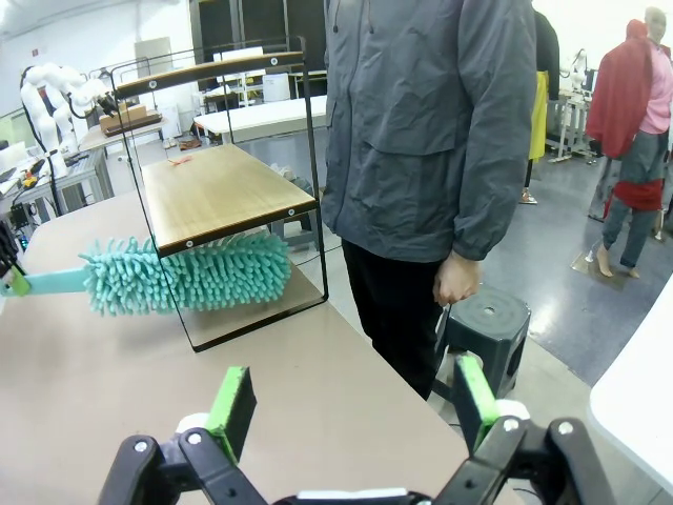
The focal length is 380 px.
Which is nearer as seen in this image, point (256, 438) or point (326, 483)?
point (326, 483)

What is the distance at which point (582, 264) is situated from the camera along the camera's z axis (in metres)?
1.914

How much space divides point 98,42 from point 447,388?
21.281 feet

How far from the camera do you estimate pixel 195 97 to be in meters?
5.446

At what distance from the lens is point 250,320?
1.748 feet

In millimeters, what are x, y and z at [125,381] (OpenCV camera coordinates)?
(-281, 157, 432)

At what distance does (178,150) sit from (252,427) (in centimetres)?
535.5

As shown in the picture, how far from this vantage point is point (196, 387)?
42.7 cm

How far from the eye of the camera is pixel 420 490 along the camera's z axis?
0.306 meters

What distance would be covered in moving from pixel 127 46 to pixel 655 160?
6.721m

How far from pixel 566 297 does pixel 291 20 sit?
25.340ft

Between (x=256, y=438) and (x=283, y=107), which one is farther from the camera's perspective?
(x=283, y=107)

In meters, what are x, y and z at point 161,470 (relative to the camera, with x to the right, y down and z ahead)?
(-0.048, 0.057, 0.085)

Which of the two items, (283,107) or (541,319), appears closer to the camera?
(541,319)

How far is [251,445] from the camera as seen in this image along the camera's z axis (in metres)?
0.359

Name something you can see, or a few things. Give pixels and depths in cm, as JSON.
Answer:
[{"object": "shelf", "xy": [210, 195], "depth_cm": 51.1}]

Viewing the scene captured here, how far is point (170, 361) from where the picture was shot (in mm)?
466

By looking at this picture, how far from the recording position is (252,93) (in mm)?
5223
